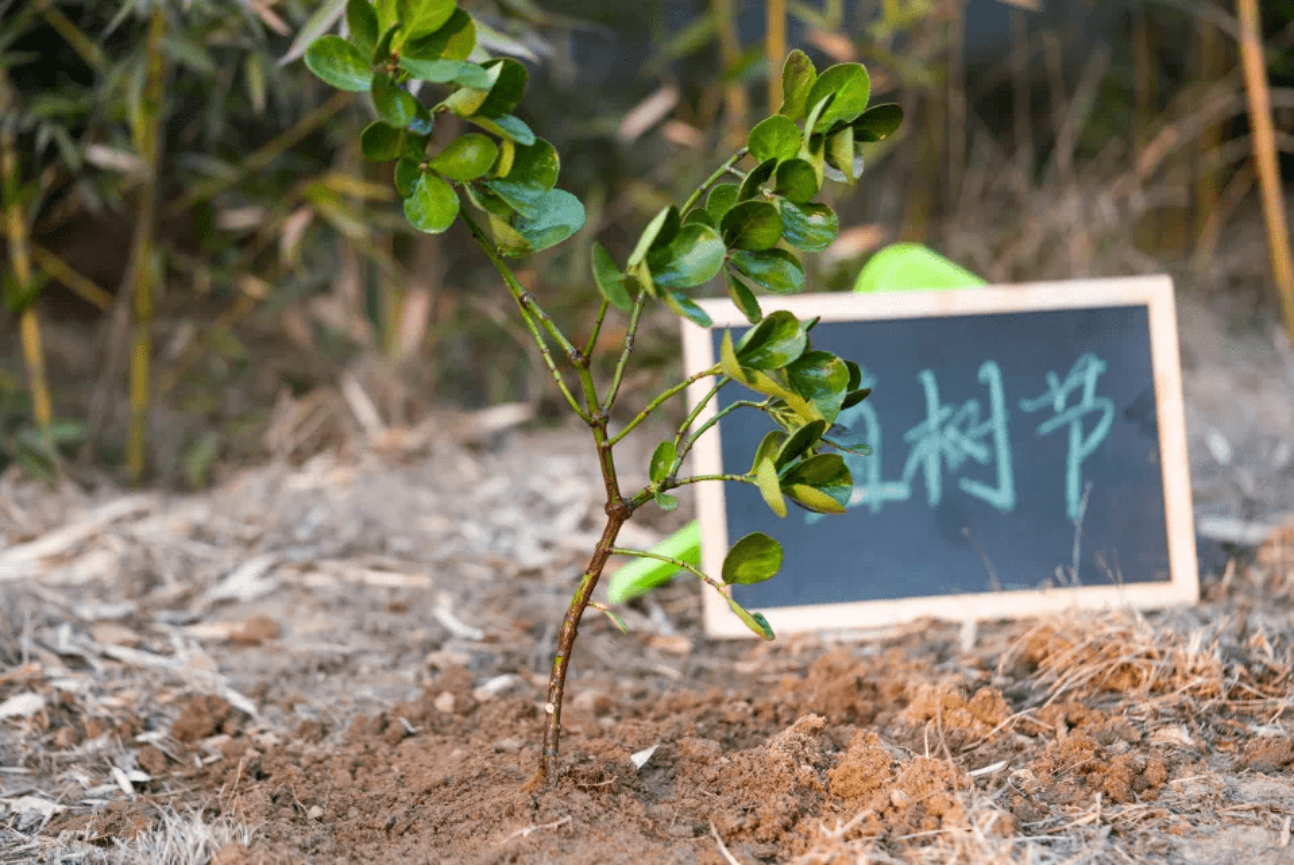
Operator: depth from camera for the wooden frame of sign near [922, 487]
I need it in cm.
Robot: 103.6 cm.
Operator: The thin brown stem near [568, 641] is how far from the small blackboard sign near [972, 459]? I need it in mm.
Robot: 343 mm.
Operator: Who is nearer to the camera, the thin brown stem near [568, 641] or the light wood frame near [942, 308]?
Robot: The thin brown stem.
